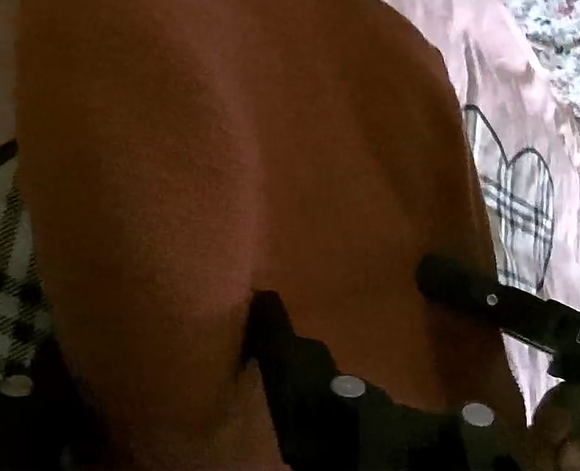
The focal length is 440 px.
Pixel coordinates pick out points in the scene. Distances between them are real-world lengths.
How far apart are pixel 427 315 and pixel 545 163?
34.9 cm

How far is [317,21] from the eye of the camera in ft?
0.59

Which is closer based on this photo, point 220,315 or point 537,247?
point 220,315

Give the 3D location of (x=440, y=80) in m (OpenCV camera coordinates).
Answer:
(0.084, -0.078, 0.218)

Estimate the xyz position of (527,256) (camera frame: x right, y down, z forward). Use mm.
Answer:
(237, 26, 395)

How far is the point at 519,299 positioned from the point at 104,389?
0.17 m

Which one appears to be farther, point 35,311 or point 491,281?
point 491,281

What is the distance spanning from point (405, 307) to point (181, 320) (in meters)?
0.12

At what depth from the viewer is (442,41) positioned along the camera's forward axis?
330mm

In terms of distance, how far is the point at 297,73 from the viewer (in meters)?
0.17

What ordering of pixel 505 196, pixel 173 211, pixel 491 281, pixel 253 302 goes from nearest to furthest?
pixel 173 211 → pixel 253 302 → pixel 491 281 → pixel 505 196

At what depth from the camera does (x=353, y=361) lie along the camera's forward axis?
163 mm

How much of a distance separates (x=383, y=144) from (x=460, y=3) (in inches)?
11.08

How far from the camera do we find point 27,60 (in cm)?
9.1

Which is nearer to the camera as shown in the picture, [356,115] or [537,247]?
[356,115]

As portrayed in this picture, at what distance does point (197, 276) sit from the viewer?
9.8 centimetres

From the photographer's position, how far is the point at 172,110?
10.0 centimetres

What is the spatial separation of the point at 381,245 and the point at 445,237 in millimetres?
46

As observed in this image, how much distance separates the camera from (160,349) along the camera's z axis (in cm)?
9.1

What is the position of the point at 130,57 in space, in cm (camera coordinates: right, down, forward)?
(-3.7, -4.3, 9.7)

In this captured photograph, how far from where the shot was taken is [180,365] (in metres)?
0.09

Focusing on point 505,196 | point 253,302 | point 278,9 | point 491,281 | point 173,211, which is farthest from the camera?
point 505,196

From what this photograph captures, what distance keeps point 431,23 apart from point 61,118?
12.45 inches
